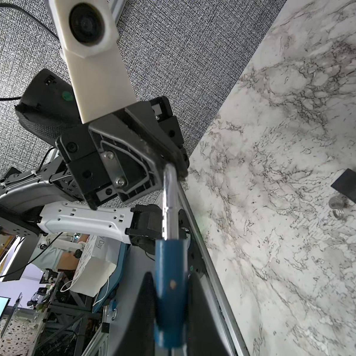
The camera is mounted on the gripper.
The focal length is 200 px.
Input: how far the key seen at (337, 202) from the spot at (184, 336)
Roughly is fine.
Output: roughly 26 cm
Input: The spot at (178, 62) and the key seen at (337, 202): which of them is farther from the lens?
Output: the spot at (178, 62)
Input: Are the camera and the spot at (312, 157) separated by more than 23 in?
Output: no
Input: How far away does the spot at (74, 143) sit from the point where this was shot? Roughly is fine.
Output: roughly 15 cm
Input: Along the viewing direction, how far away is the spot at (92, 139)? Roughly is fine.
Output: roughly 15 cm
